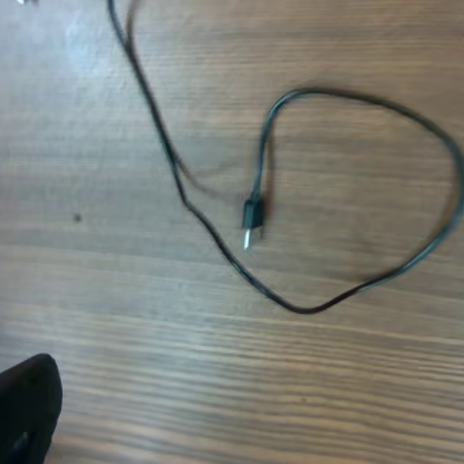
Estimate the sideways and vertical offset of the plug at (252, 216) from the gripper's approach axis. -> 1.7 centimeters left; 3.9 centimeters down
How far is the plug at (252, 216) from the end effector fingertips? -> about 17.3 centimeters
